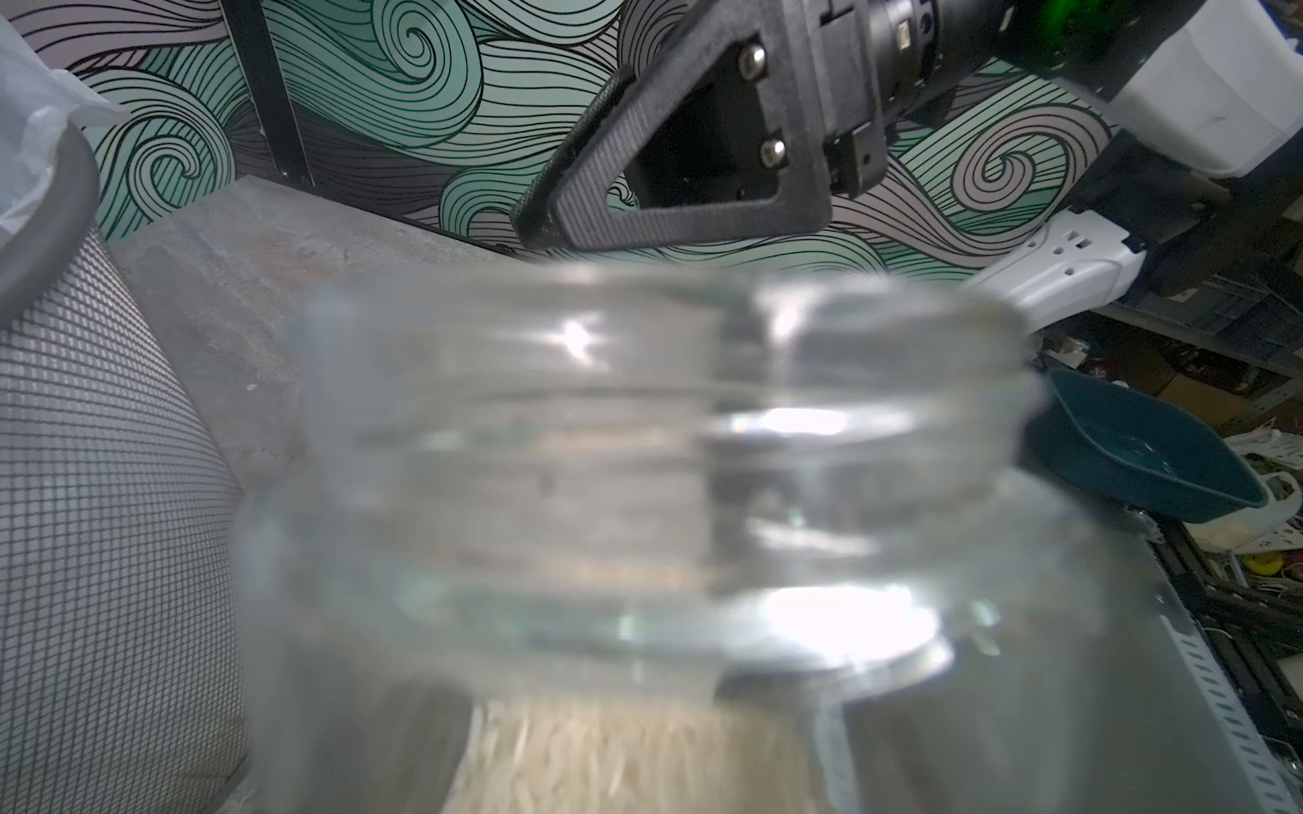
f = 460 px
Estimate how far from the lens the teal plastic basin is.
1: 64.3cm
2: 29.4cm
1
